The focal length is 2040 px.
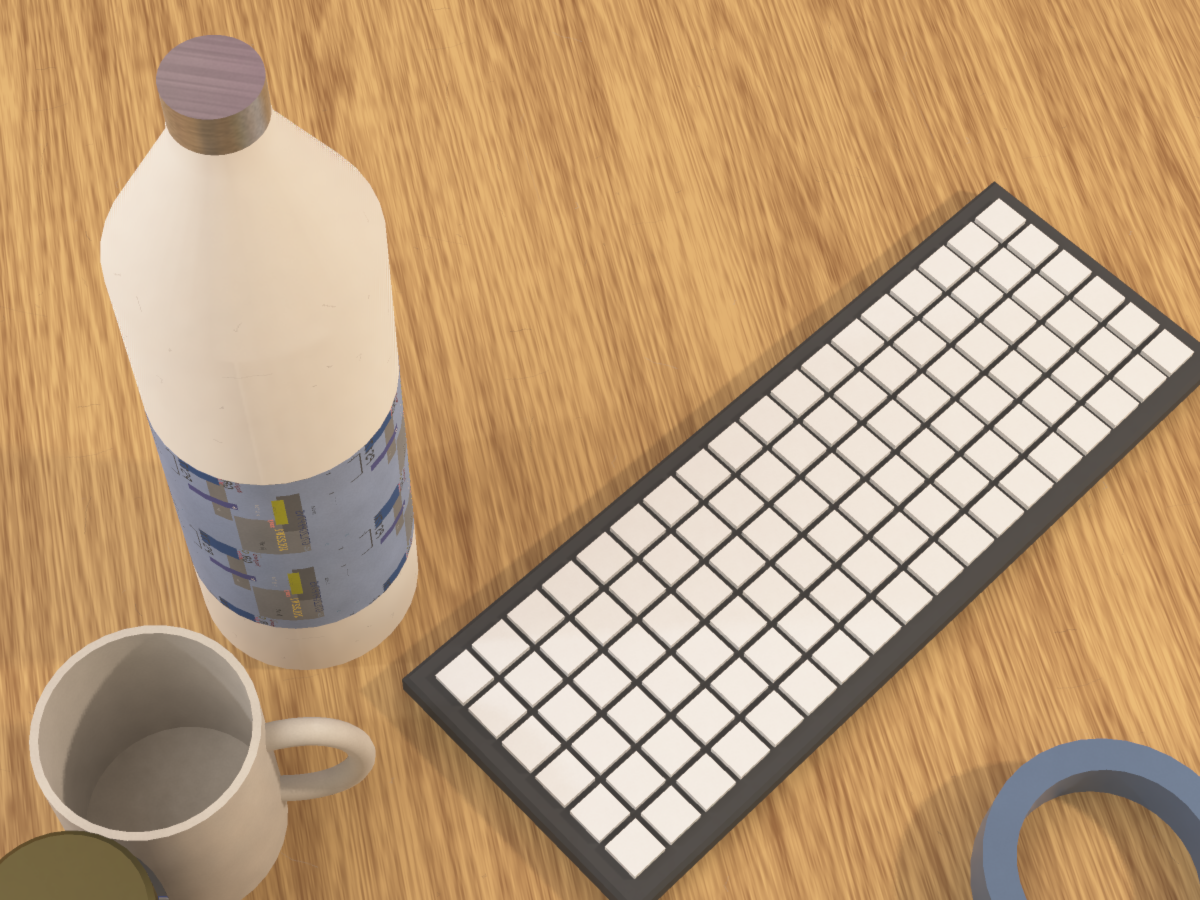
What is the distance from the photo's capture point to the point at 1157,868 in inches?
30.93

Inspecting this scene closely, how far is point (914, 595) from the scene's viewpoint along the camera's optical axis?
32.30 inches

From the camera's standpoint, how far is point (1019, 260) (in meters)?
0.903

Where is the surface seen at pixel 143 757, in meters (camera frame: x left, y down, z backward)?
(0.176, 0.119, -0.789)

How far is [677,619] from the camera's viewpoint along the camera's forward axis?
0.811 metres

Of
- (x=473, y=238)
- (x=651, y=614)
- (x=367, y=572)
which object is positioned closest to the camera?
(x=367, y=572)

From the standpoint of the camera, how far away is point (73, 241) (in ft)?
2.987

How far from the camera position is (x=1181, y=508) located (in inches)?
34.00

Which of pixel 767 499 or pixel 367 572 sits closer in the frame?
pixel 367 572

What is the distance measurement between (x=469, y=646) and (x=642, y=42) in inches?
13.02

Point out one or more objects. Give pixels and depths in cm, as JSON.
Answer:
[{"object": "keyboard", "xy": [805, 544], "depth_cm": 83.0}]

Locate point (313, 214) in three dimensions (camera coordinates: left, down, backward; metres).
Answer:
(0.084, -0.069, -0.601)

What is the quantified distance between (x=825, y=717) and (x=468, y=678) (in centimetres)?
14.0

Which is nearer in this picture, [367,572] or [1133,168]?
[367,572]

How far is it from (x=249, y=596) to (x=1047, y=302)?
0.372m

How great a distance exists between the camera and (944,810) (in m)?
0.794

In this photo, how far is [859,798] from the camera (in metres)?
0.795

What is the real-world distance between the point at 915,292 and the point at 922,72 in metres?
0.140
